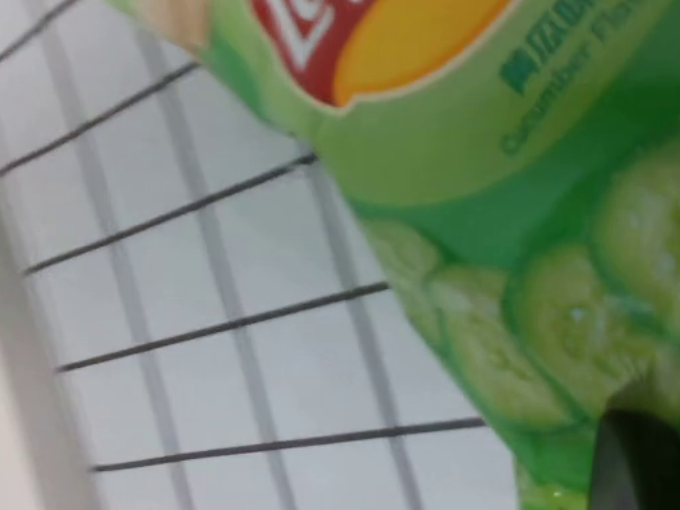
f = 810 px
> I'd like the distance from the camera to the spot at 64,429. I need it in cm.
Roughly 34.3 cm.
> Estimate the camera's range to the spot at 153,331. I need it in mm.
Roughly 304 mm.
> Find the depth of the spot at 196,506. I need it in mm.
Roughly 297 mm.
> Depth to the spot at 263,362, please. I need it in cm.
Roughly 27.2 cm.
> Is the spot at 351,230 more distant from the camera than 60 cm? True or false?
False.
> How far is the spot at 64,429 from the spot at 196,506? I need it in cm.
Roughly 8.0 cm.
